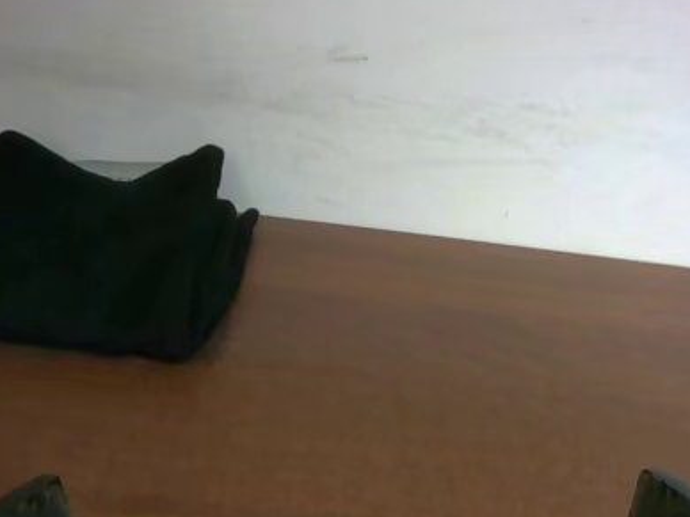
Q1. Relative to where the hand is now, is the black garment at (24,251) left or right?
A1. left

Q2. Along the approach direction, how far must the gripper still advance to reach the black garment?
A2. approximately 34.9cm

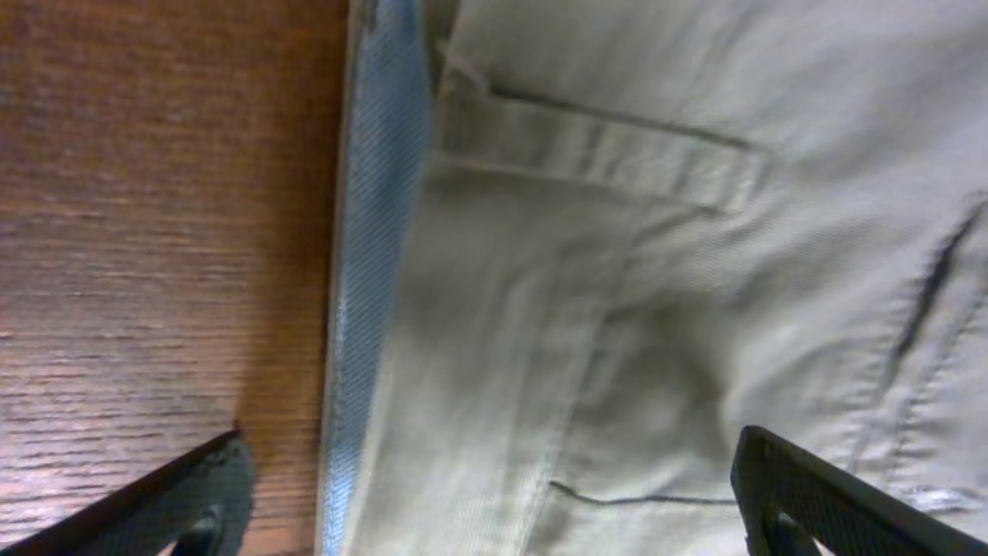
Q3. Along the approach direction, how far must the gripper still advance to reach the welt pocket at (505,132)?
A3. approximately 2.3cm

